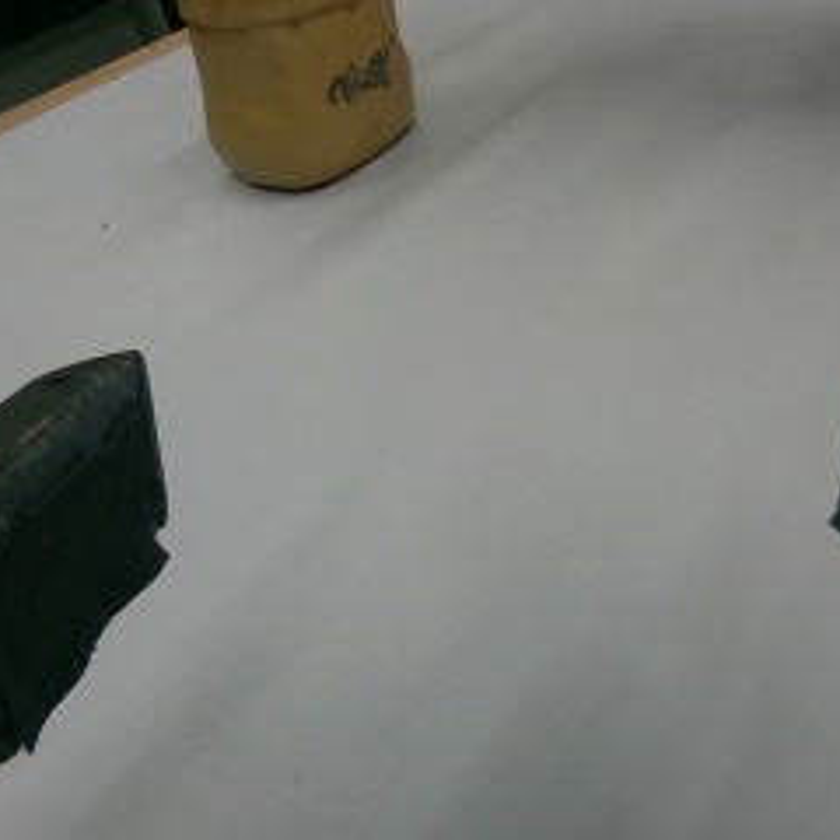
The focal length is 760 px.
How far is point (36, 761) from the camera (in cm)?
14.4
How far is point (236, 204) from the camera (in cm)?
29.7
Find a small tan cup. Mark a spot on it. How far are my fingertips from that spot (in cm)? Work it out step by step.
Where the fingertips would meet: pixel (481, 387), depth ≈ 10.8 cm
Small tan cup: pixel (302, 61), depth ≈ 26.1 cm
Ahead = object depth − fingertip depth = 26.1 − 10.8 = 15.3 cm
Right of the fingertips ≈ -5.5 cm
Down from the fingertips ≈ -11.9 cm
Straight-line distance = √(ahead² + right² + down²) = √(15.3² + (-5.5)² + (-11.9)²) = 20.1 cm
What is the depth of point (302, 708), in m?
0.144
